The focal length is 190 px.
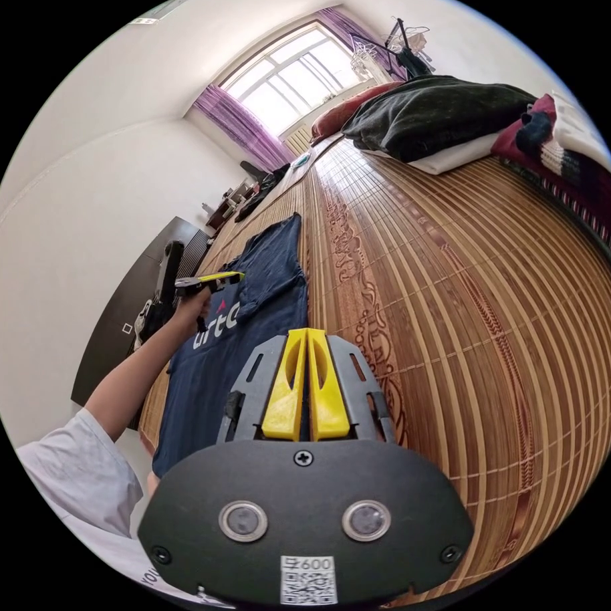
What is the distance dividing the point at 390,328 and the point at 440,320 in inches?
1.86

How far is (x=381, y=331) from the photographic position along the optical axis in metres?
0.17

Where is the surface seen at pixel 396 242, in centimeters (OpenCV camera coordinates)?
(11.0, -7.6, 20.7)

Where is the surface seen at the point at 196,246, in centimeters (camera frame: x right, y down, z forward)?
(-134.3, -73.0, 202.7)

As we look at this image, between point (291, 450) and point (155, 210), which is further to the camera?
point (155, 210)

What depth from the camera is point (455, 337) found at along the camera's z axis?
0.384 ft

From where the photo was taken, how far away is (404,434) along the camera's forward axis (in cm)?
11.2

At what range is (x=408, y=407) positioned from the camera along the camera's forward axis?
12.0 cm

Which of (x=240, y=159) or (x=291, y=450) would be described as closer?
(x=291, y=450)

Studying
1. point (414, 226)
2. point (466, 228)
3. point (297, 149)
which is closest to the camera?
point (466, 228)

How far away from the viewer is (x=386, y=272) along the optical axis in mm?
200

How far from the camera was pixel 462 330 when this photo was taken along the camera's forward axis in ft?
0.38

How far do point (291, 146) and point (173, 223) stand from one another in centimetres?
300.8

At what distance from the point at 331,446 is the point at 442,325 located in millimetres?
136

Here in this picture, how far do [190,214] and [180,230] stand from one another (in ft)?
1.43

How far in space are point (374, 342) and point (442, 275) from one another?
93mm

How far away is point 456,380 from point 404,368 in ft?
0.15

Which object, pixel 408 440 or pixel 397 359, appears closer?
pixel 408 440

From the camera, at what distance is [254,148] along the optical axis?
3097 mm

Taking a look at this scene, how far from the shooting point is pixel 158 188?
1.80m

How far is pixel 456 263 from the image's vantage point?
0.14 m

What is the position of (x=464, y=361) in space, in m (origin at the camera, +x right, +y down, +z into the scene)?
(0.115, 0.041, 0.104)

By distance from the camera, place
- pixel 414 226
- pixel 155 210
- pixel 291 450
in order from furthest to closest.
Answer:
pixel 155 210 > pixel 414 226 > pixel 291 450
